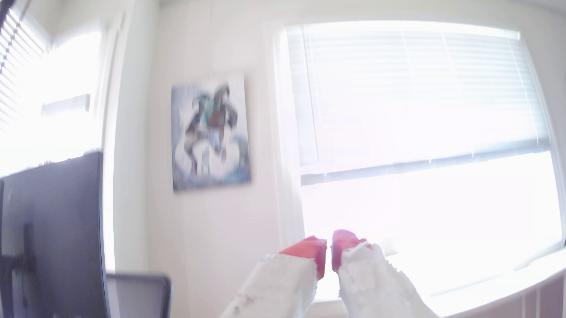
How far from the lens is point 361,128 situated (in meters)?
1.532

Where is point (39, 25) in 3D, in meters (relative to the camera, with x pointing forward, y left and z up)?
(1.229, 1.181, 0.649)

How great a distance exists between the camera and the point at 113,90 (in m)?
1.291

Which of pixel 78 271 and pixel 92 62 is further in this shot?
pixel 92 62

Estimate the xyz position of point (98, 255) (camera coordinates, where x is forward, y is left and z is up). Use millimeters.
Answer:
(521, 311, -158)

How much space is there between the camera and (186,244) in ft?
4.846

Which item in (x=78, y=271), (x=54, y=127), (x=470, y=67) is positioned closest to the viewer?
(x=78, y=271)

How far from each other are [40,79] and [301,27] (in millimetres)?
1289

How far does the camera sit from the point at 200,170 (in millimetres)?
1524

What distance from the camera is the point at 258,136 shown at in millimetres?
1537

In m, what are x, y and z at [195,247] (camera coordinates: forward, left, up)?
(1.474, 0.371, -0.368)

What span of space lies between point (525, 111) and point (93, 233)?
187.7 centimetres

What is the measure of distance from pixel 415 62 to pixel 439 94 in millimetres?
185

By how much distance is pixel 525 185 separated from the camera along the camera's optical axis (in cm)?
144.0

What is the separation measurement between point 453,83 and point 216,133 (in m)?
1.110

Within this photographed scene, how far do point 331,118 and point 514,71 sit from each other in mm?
1049

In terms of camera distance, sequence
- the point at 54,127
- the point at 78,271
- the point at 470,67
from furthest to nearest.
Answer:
the point at 470,67 > the point at 54,127 > the point at 78,271

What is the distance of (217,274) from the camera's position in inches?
57.02

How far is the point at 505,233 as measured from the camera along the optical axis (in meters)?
1.406

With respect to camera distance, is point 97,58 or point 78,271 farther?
point 97,58

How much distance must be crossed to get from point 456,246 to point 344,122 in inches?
29.09

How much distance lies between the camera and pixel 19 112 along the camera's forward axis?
1156mm
